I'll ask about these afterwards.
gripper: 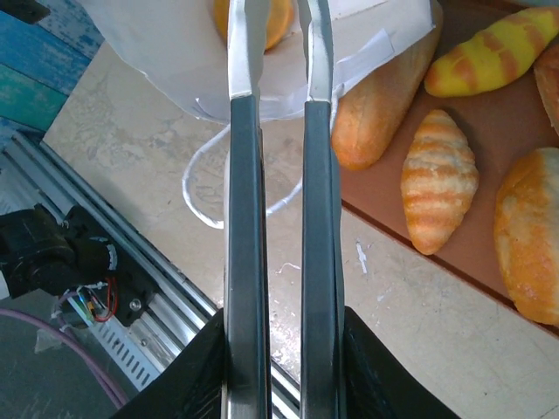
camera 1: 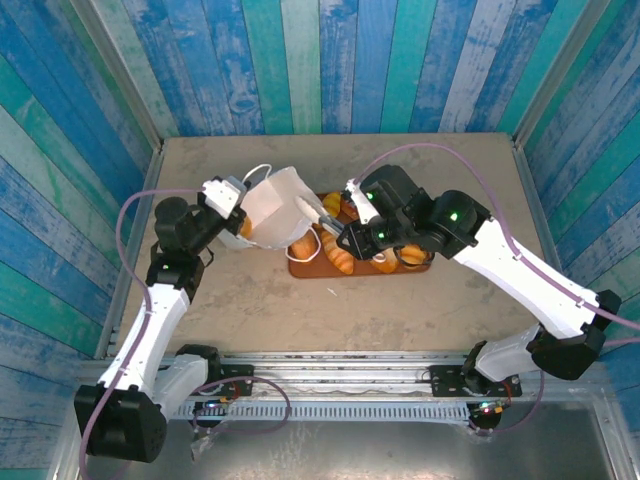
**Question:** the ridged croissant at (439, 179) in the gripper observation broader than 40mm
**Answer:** yes

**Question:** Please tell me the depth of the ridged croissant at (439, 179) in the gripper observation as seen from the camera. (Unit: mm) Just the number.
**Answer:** 307

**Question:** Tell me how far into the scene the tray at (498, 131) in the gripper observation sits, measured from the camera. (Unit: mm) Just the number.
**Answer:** 338

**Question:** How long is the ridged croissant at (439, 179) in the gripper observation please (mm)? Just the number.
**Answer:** 120

